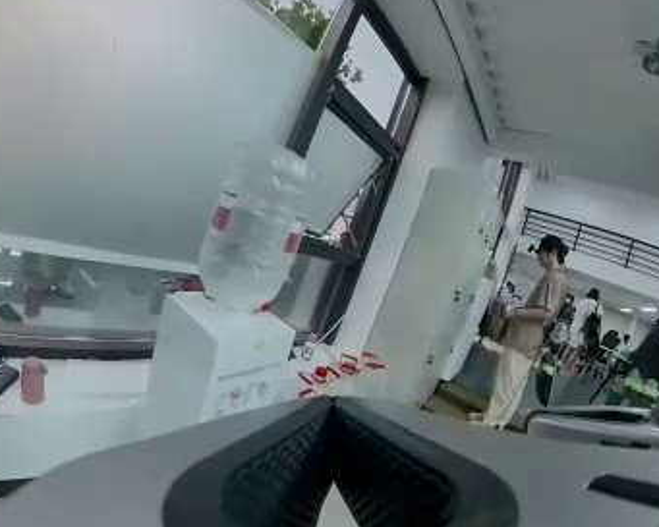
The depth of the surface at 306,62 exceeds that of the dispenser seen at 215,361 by 65 centimeters.
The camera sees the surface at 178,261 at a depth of 118 centimeters.
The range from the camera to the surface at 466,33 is 156 centimeters.
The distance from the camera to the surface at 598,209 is 518 centimeters.
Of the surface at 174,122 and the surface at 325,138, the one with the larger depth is the surface at 325,138.
